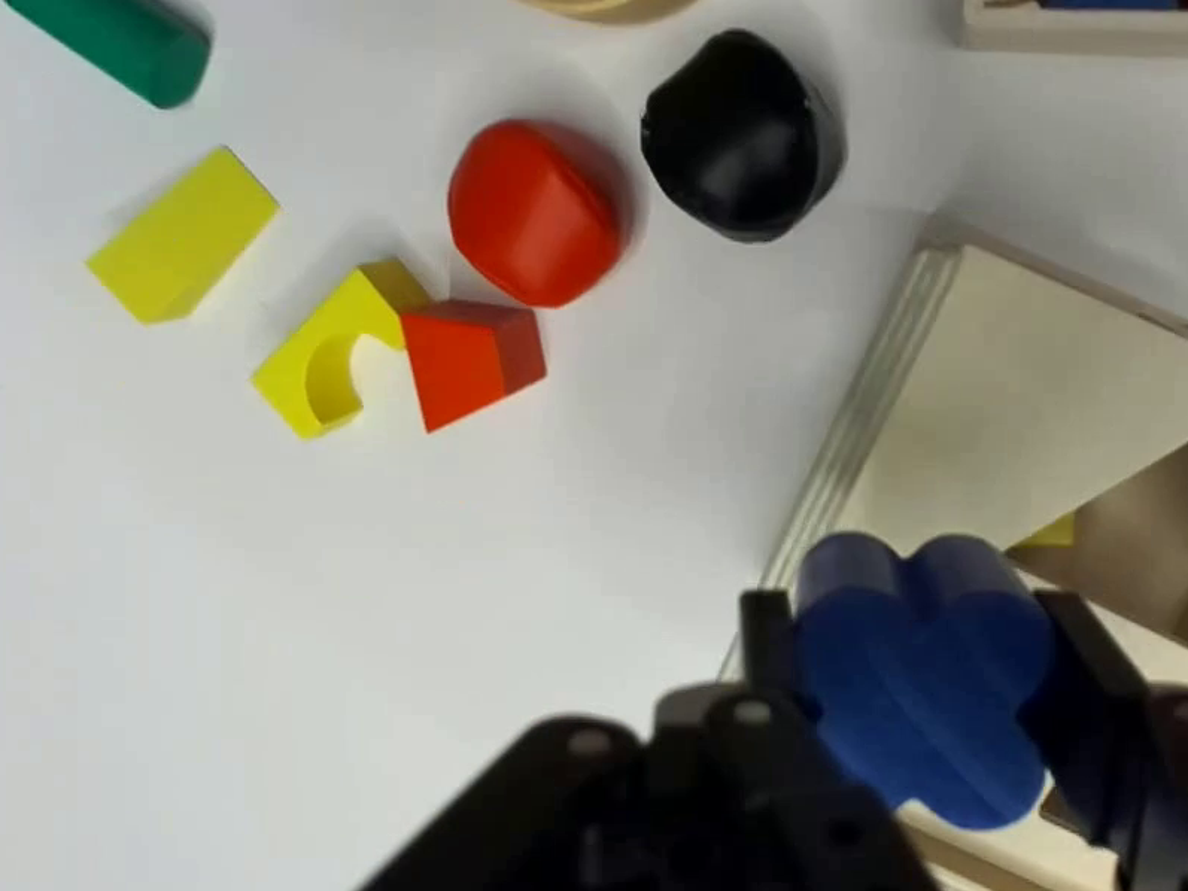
### The yellow wedge, length end to end?
66 mm.

### Out of the four-lobed blue block and the yellow wedge, which is closer in?
The four-lobed blue block.

